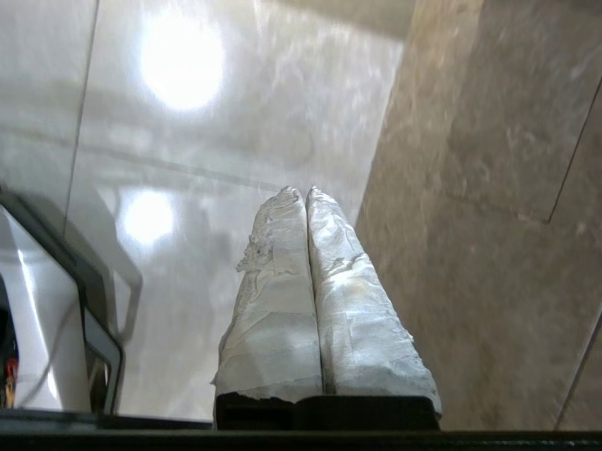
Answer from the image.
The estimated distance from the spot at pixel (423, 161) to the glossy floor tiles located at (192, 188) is 395 mm.
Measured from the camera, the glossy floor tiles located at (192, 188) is 716 mm away.
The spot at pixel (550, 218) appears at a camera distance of 443 mm.
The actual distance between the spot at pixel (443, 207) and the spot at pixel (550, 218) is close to 169 mm.
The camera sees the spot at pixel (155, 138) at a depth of 678 mm.
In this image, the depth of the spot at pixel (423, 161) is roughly 656 mm.
